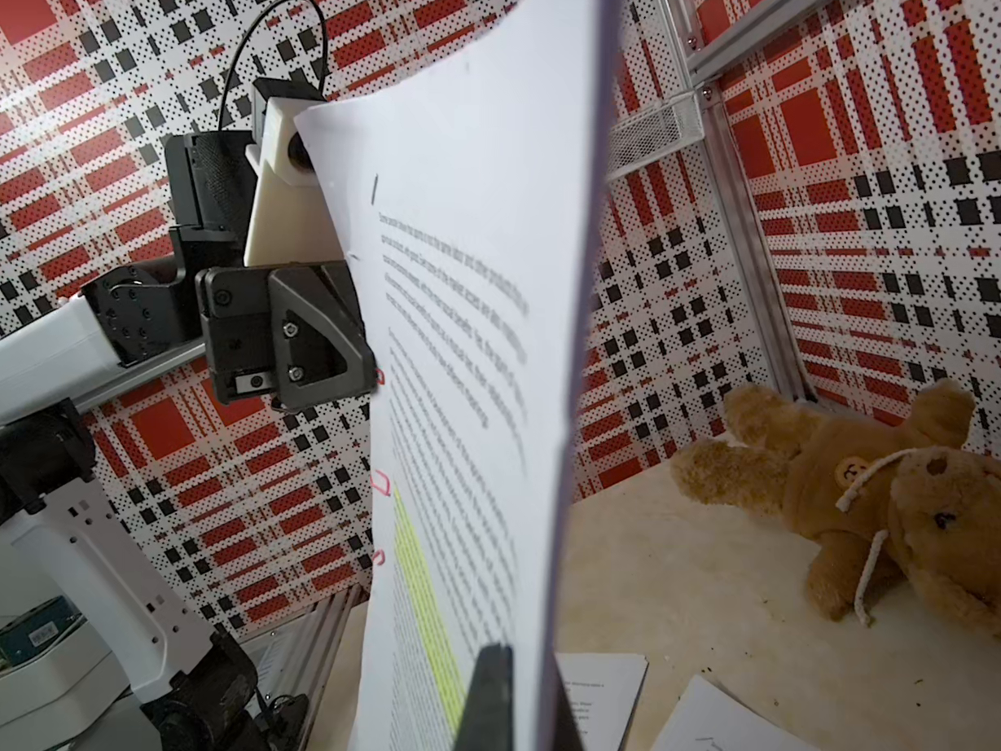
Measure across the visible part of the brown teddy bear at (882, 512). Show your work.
Physical size ≈ 20.4 cm
Opposite edges: (809, 596), (974, 408)
Size in pixels = √((974 - 809)² + (596 - 408)²) = 250 px
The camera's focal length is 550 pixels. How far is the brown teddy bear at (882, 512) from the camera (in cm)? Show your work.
Depth = focal length · physical size / size in pixels = 550 · 20.4 / 250 = 44.9 cm
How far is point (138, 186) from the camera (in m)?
0.727
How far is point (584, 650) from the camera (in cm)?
53.8
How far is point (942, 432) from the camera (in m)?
0.455
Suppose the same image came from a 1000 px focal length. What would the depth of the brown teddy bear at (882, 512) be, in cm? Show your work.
Depth = focal length · physical size / size in pixels = 1000 · 20.4 / 250 = 81.6 cm
